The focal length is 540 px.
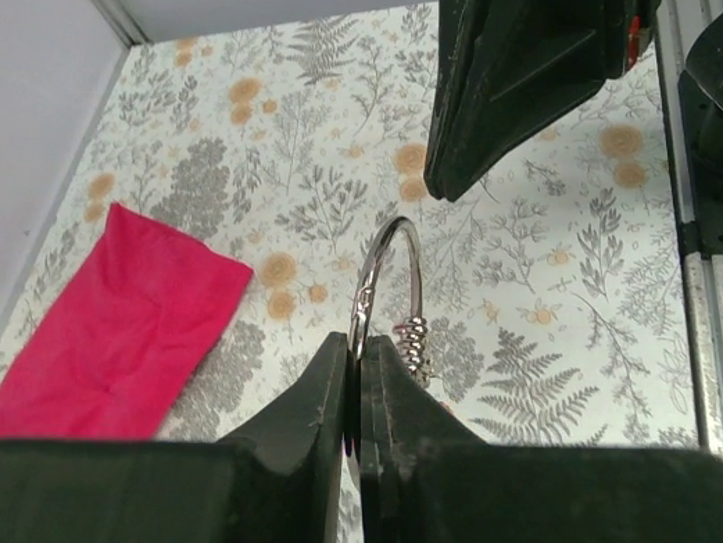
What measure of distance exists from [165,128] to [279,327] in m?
0.350

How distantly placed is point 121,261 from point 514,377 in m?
0.431

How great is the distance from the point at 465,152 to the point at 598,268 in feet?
1.053

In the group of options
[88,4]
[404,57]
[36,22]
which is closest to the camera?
[404,57]

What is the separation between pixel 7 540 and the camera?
0.030 m

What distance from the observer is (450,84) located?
18.9 centimetres

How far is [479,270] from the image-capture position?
49.1 centimetres

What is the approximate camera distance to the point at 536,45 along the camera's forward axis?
18.9 centimetres

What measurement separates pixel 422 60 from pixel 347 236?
243 millimetres

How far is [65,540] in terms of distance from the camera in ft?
0.098

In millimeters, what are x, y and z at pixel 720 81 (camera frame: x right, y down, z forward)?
(254, -134, 376)

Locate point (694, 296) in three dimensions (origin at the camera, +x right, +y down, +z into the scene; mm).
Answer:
(267, 20, 427)

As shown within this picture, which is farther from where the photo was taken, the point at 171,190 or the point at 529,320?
the point at 171,190

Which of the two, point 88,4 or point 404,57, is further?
point 88,4

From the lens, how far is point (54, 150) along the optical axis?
0.728 meters

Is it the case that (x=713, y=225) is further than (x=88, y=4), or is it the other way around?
(x=88, y=4)

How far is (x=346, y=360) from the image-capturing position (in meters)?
0.120

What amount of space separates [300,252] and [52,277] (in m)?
0.318

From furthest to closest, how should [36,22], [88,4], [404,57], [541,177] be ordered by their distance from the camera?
[88,4]
[36,22]
[404,57]
[541,177]

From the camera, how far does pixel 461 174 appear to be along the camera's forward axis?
0.193 meters

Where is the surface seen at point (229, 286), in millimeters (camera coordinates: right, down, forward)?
(-133, 15, 544)

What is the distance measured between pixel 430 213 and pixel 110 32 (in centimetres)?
61.6

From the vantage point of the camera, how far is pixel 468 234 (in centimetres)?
51.0
